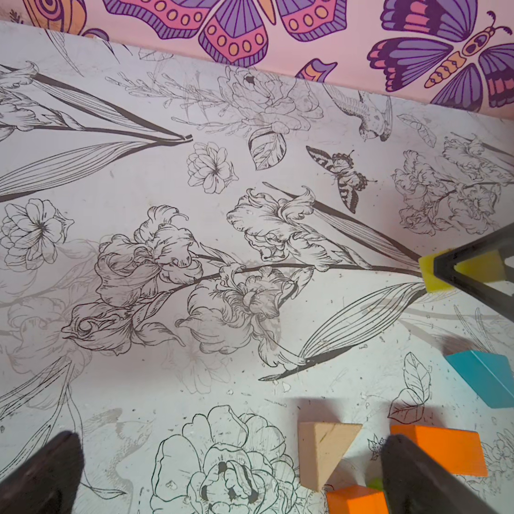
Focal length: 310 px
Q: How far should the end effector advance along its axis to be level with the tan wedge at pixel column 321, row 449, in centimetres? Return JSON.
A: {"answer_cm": 8.2}
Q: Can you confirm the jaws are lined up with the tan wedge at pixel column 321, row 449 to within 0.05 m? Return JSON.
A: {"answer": false}
